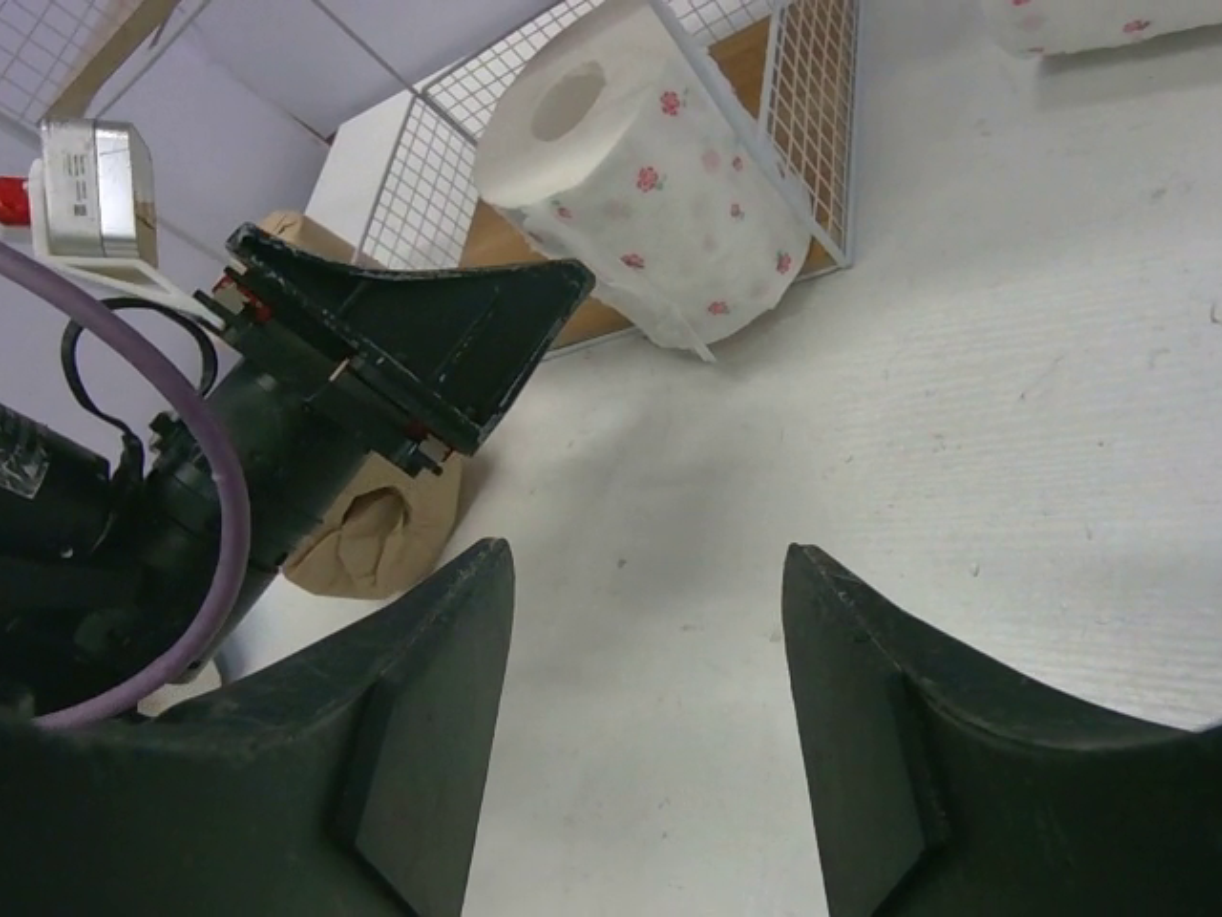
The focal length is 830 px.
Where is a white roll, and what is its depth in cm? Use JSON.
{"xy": [619, 176], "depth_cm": 31.2}
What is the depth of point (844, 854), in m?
0.101
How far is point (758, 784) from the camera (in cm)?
31.0
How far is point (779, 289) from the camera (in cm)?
37.8
